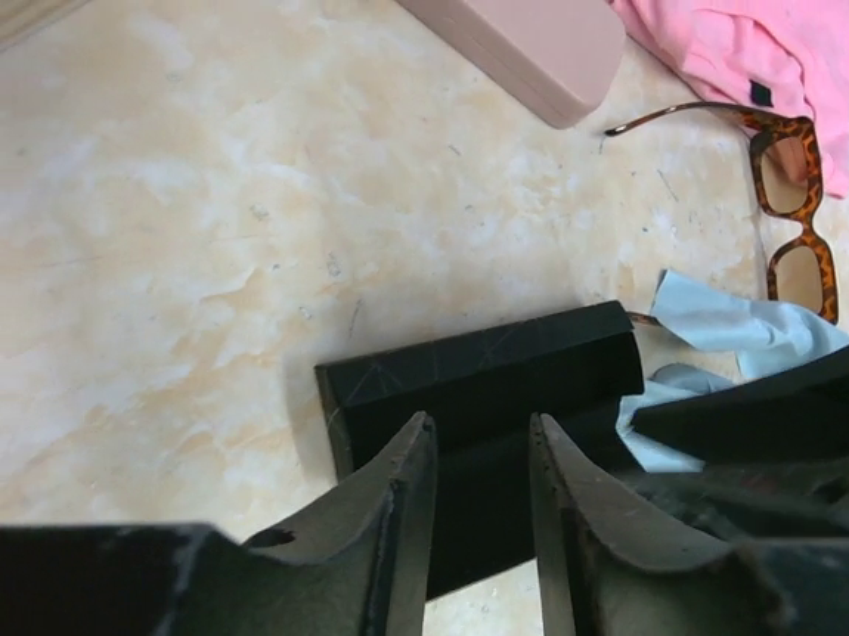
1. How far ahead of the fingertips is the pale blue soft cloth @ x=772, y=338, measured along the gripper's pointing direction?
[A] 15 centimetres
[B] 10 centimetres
[A] 15 centimetres
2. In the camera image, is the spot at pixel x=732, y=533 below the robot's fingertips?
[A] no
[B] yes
[B] yes
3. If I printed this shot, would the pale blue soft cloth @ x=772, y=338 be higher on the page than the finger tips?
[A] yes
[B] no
[A] yes
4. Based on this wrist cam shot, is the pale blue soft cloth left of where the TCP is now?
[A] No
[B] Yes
[A] No
